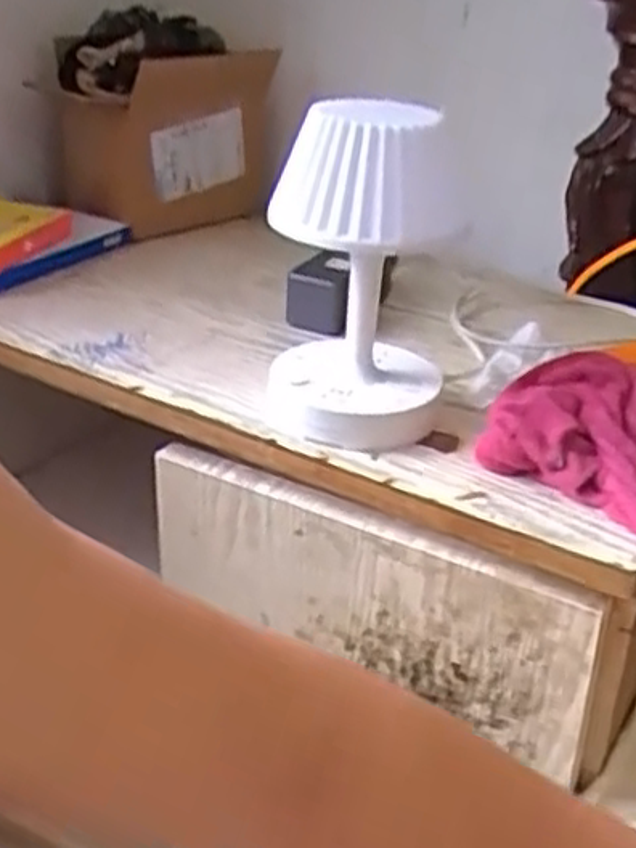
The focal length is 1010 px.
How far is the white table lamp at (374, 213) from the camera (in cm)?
70.1
